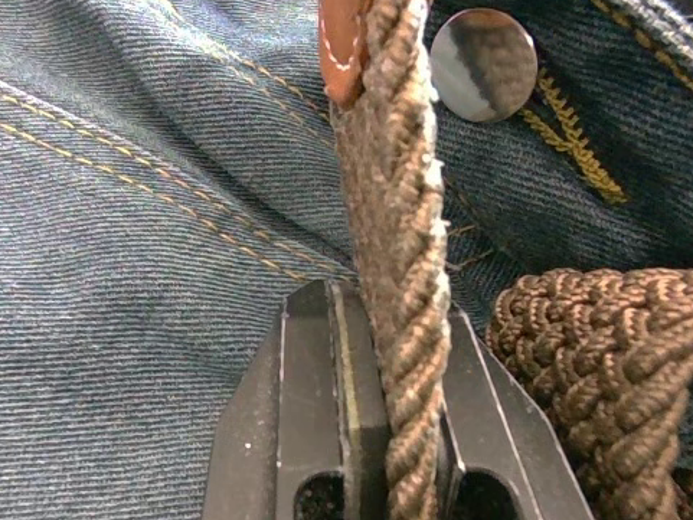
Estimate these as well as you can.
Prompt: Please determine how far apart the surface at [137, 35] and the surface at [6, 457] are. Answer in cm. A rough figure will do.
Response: ~7 centimeters.

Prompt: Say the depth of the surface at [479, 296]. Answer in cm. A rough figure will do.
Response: ~10 centimeters.

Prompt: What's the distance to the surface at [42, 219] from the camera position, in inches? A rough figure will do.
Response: ~4 inches.

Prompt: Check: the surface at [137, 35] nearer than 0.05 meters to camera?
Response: No.

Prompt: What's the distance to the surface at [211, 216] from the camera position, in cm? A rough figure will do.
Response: ~10 centimeters.

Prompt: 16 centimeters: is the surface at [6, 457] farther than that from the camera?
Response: No.

